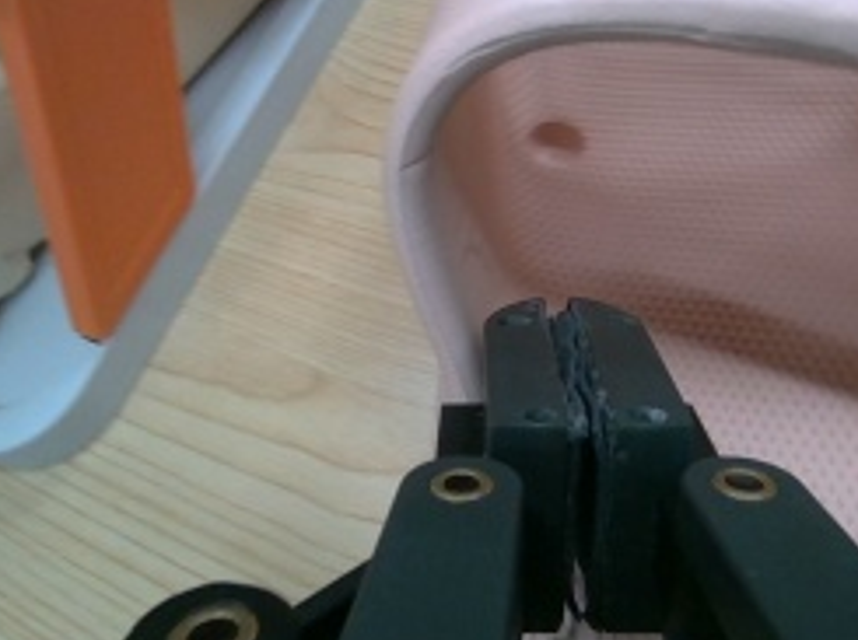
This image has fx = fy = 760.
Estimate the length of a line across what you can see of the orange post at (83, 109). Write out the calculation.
Real span ~ 3.0 cm
Opposite edges: (24, 125), (176, 85)
Span in the image = sqrt((176 - 24)**2 + (125 - 85)**2) = 157 px
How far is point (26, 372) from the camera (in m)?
0.16
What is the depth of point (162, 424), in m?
0.16
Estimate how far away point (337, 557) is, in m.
0.14
